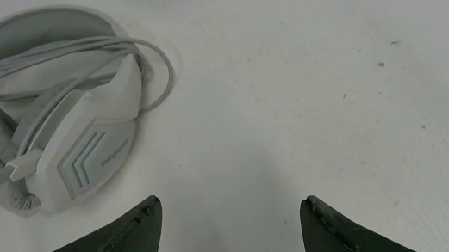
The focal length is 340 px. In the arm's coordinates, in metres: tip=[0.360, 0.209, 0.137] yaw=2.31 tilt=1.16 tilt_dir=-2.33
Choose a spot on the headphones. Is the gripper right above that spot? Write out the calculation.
Headphones: at (47, 159)
Spot straight below the gripper: (260, 233)
Offset right in the image: about -0.137 m
Offset up in the image: about 0.045 m
Image right, in the arm's axes = (cos(yaw), sin(yaw)) = (cos(2.31), sin(2.31)) = (-0.674, 0.739)
Image up, in the arm's axes = (-sin(yaw), cos(yaw)) = (-0.739, -0.674)
Move = offset right * image right + offset up * image up = -0.137 * (-0.674, 0.739) + 0.045 * (-0.739, -0.674) = (0.059, -0.132) m
New position = tip + move = (0.360, 0.209) + (0.059, -0.132) = (0.419, 0.077) m
Length of the move = sqrt(0.059^2 + (-0.132)^2) = 0.145 m
Lined up (within 0.02 m)? 0.145 >= 0.02, so no
